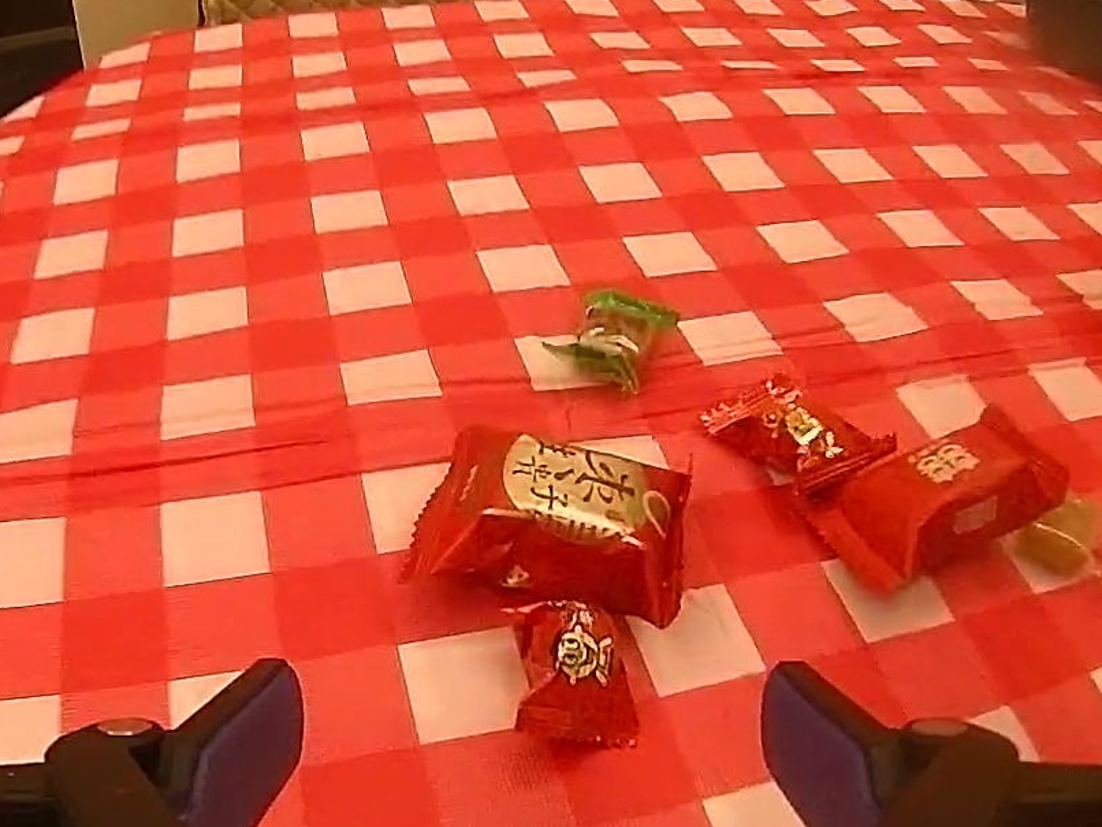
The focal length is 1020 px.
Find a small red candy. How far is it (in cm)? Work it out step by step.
Pixel: (573, 641)
Edges: (576, 602), (576, 741)
Size in the image = 741 - 602 = 139 px
True size ≈ 3.0 cm
Depth = focal length × true size / size in the image = 1020 × 3.0 / 139 = 22.0 cm
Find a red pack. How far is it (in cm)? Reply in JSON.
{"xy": [983, 481], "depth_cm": 23.9}
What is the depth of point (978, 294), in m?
0.35
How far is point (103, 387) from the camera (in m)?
0.30
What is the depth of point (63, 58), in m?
2.45
